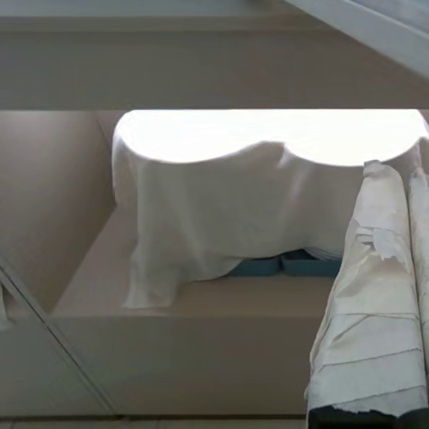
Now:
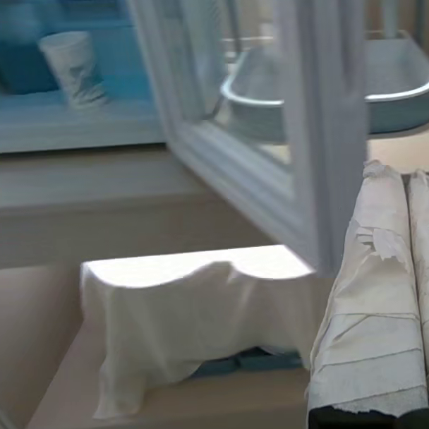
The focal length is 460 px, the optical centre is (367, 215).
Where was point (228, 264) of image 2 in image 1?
[280, 145]
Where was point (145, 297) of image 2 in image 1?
[182, 176]
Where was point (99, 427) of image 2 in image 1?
[128, 317]
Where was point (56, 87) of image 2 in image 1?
out of view
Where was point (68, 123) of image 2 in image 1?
out of view
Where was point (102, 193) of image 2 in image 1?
[137, 11]
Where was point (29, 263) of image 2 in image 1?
[48, 104]
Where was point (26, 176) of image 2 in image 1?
out of view
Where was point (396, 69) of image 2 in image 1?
out of view
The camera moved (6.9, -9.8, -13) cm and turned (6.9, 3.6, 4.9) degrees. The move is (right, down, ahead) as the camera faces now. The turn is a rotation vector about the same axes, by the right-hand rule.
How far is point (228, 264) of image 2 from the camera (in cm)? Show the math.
In image 1: (280, 145)
Lens distortion: small
Corrected for the turn = (280, 145) rotated by (-6.9, -3.6, -4.9) degrees = (247, 209)
Shift in y = 209 - 264 = -55 px
Pixels from centre = 209 - 215 = -6 px
Depth = (focal length × move down - pixels from centre × move ahead) / shift = (460 × (-9.8) - (-6) × (-13)) / (-55) = (-4508 - 78) / (-55) = -4586 / (-55) = 83.4 cm
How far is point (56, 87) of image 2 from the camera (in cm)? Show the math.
In image 1: out of view, so can't triangulate
Depth ≈ 74.3 cm
